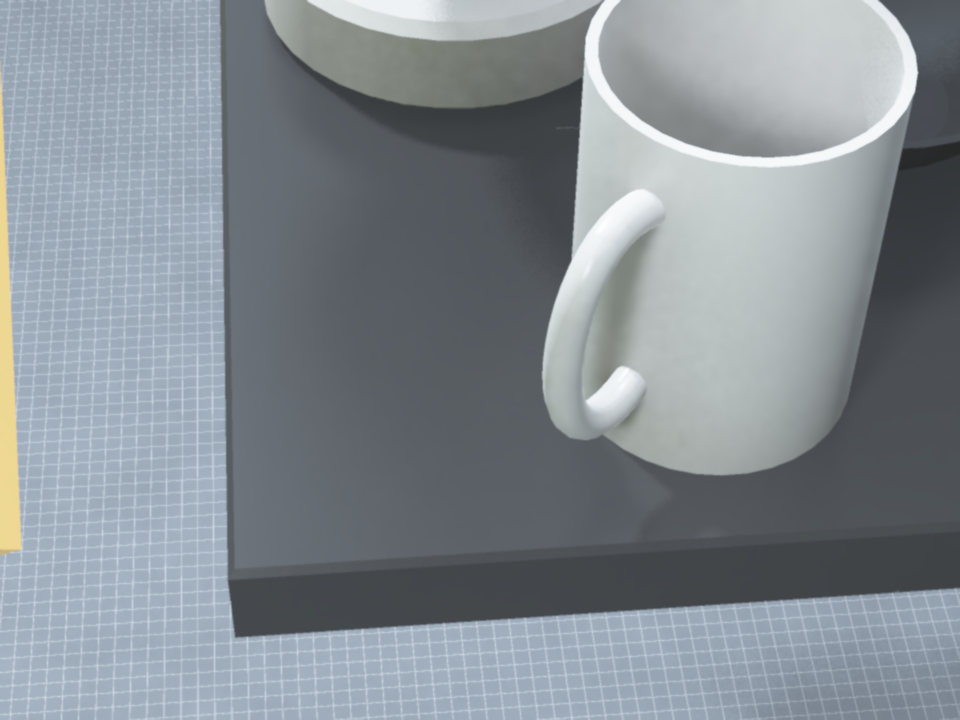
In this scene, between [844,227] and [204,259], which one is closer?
[844,227]

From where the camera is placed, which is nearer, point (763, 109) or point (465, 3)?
point (763, 109)

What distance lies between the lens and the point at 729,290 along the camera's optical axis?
1.677 feet

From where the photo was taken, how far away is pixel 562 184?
64.0cm

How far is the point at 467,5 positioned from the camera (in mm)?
643

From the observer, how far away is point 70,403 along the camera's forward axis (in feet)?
4.96

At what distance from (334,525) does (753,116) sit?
0.16 m

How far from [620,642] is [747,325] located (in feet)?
2.89

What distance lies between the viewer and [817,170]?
48.4cm

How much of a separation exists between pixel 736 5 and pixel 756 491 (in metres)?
0.13

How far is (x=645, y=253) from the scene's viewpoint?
0.51 meters

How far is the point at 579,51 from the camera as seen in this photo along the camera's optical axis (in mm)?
660

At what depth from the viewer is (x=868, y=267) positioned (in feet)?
1.74

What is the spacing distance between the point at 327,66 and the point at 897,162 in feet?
0.71

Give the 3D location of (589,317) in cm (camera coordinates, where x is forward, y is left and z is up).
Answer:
(49.3, -2.6, 1.0)

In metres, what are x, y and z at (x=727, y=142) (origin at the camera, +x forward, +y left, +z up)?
(0.578, -0.069, 0.060)

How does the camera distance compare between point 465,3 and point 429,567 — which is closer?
point 429,567
